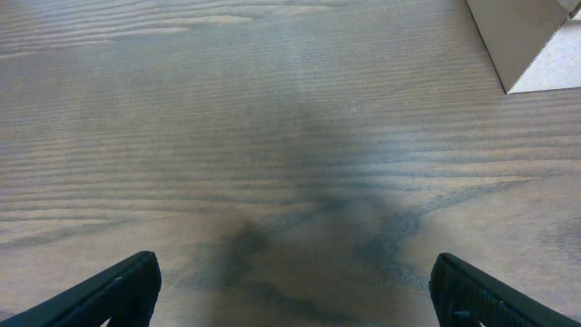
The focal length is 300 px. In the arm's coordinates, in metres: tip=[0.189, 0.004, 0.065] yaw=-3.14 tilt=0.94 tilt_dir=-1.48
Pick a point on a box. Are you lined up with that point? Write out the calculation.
Box: at (529, 28)
Where the gripper would land if it went straight down: (306, 288)
Error right in the image: about 0.139 m
Error up in the image: about 0.141 m
Image right, in the arm's axes = (cos(yaw), sin(yaw)) = (cos(-3.14), sin(-3.14)) = (-1.000, -0.002)
Image up, in the arm's axes = (-sin(yaw), cos(yaw)) = (0.002, -1.000)
Move = error right * image right + error up * image up = 0.139 * (-1.000, -0.002) + 0.141 * (0.002, -1.000) = (-0.139, -0.141) m
Goal = tip + move = (0.189, 0.004) + (-0.139, -0.141) = (0.050, -0.137) m
Distance to move = sqrt((-0.139)^2 + (-0.141)^2) = 0.198 m
Lined up (within 0.02 m)? 0.198 >= 0.02, so no
